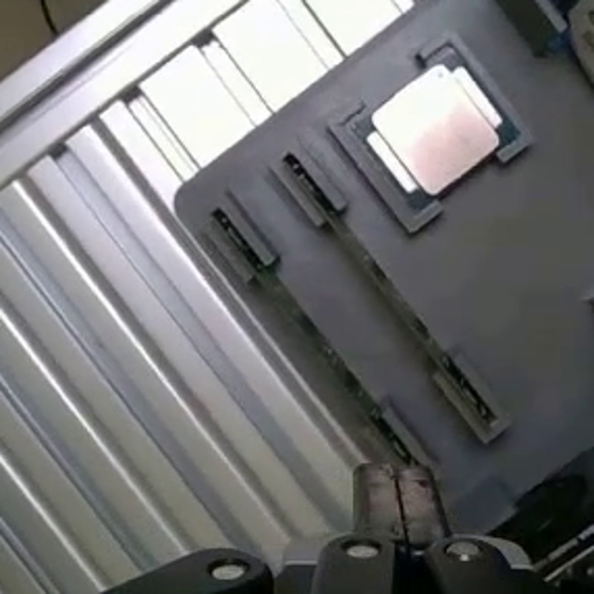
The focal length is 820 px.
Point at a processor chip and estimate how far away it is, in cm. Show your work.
Pixel: (437, 127)
Edge pixels: (385, 167), (483, 94)
Size in pixels = √((483 - 385)² + (167 - 94)²) = 122 px
Physical size ≈ 5.0 cm
Depth = focal length · physical size / size in pixels = 820 · 5.0 / 122 = 33.6 cm
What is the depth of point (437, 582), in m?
0.103
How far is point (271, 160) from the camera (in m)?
0.321
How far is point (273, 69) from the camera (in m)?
0.351
